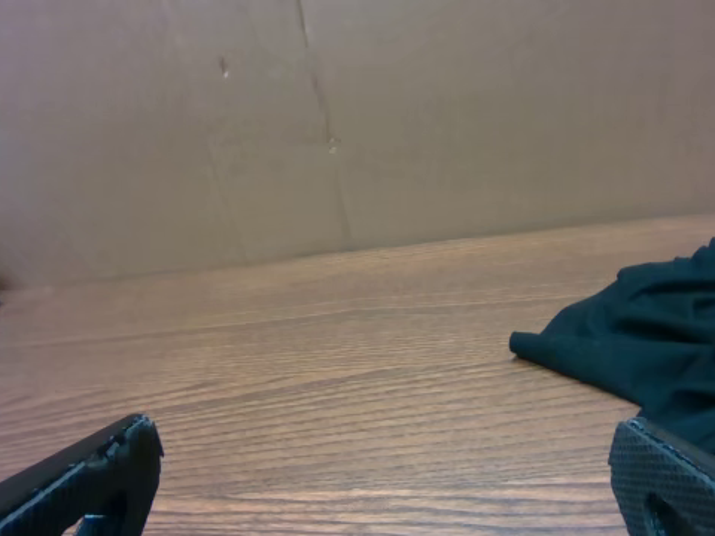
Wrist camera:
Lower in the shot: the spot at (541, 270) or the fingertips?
the fingertips
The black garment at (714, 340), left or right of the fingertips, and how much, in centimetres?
24 centimeters right
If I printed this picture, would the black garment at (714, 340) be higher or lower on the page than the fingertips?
higher
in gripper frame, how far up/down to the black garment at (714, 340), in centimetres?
12 centimeters down
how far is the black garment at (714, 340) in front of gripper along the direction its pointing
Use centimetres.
22 centimeters
